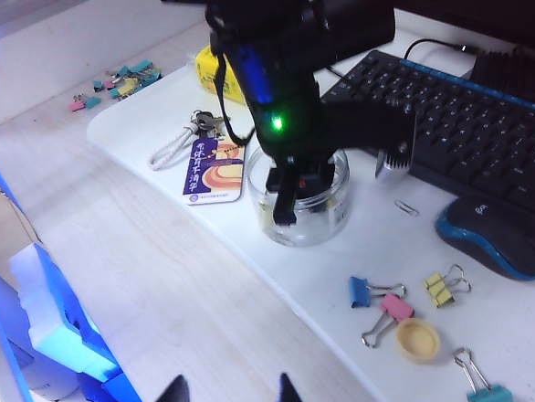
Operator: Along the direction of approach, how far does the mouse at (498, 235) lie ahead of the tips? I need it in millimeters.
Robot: About 233 mm.
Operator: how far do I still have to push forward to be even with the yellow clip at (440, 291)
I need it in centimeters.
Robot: About 20.7 cm.
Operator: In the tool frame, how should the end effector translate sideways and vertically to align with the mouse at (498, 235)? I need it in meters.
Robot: Right by 0.191 m, down by 0.114 m.
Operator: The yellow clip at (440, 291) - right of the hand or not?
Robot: Yes.
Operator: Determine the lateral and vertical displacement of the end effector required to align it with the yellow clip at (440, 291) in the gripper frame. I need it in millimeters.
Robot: Right by 144 mm, down by 155 mm.
